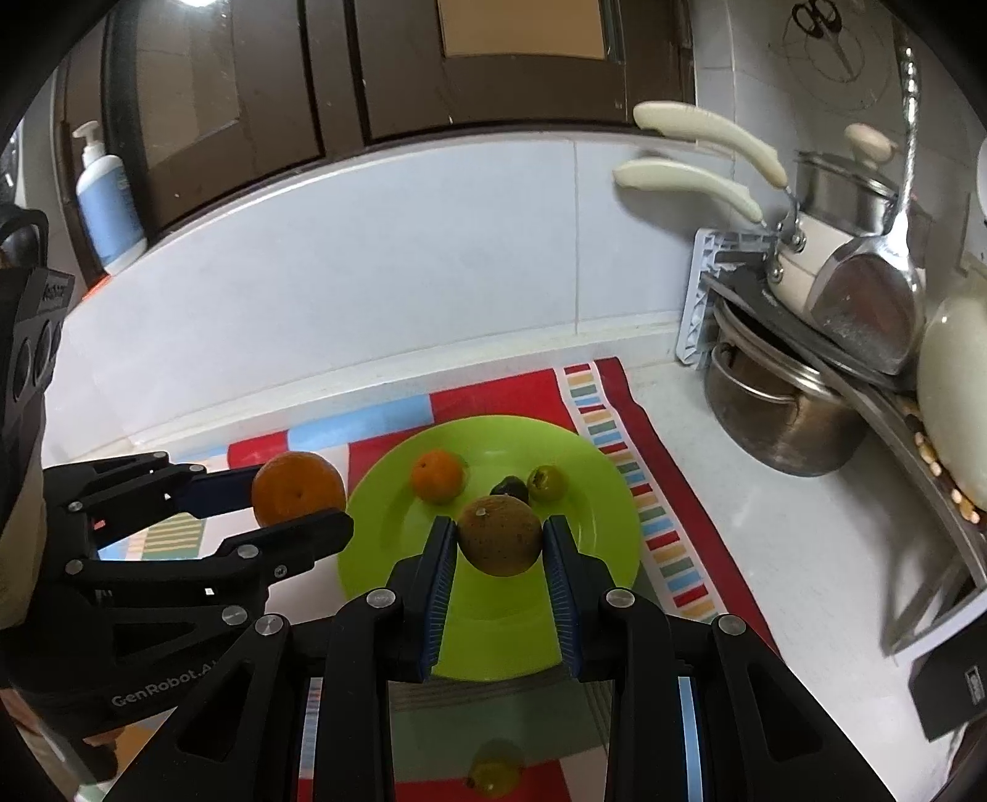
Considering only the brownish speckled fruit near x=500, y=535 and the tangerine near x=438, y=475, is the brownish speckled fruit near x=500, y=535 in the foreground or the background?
the foreground
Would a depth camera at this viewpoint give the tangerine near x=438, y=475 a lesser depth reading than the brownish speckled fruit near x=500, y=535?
no
